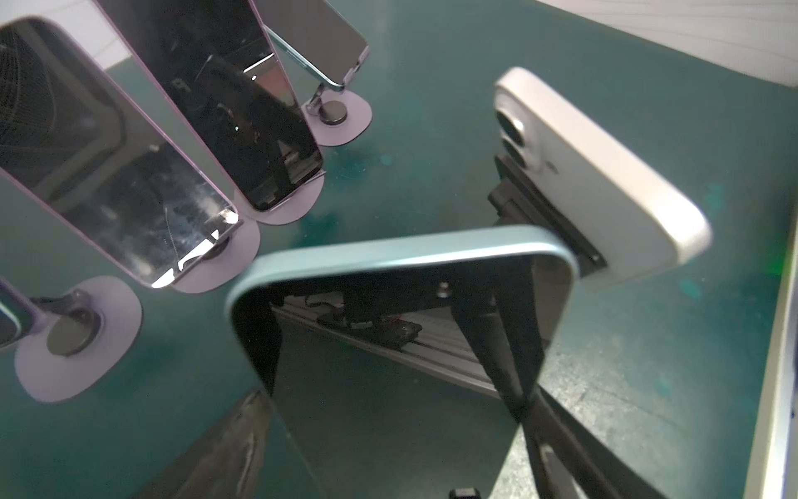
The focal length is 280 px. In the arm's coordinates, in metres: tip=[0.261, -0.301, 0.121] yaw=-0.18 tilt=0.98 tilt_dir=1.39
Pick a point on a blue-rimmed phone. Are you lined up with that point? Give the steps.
Blue-rimmed phone: pixel (401, 259)
Where the gripper would land if lowered straight down: (392, 405)
Error right in the image ≈ 0.003 m
Error up in the image ≈ 0.021 m
Image right, in the arm's axes = (cos(yaw), sin(yaw)) = (cos(-0.18), sin(-0.18)) = (0.984, -0.179)
Image up, in the arm's axes = (-sin(yaw), cos(yaw)) = (0.179, 0.984)
Move = error right × image right + error up × image up = 0.003 × (0.984, -0.179) + 0.021 × (0.179, 0.984) = (0.007, 0.020) m
Target = tip + move = (0.261, -0.301) + (0.007, 0.020) = (0.268, -0.281) m
Length of the move = √(0.007² + 0.020²) = 0.021 m
Lined up (within 0.02 m)? 0.021 ≥ 0.02, so no
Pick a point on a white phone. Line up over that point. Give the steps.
White phone: pixel (605, 181)
Where the gripper would land if lowered straight down: (392, 405)
Error right in the image ≈ 0.056 m
Error up in the image ≈ 0.045 m
Image right, in the arm's axes = (cos(yaw), sin(yaw)) = (cos(-0.18), sin(-0.18)) = (0.984, -0.179)
Image up, in the arm's axes = (-sin(yaw), cos(yaw)) = (0.179, 0.984)
Move = error right × image right + error up × image up = 0.056 × (0.984, -0.179) + 0.045 × (0.179, 0.984) = (0.063, 0.034) m
Target = tip + move = (0.261, -0.301) + (0.063, 0.034) = (0.324, -0.267) m
Length of the move = √(0.063² + 0.034²) = 0.072 m
Lined up before the move (within 0.02 m)? 0.072 ≥ 0.02, so no
